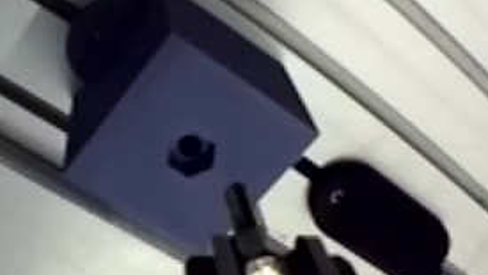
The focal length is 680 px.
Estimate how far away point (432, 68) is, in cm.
32.6
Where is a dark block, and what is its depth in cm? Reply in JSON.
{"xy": [192, 123], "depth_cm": 26.2}
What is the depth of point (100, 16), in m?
0.299
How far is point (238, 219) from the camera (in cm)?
19.2
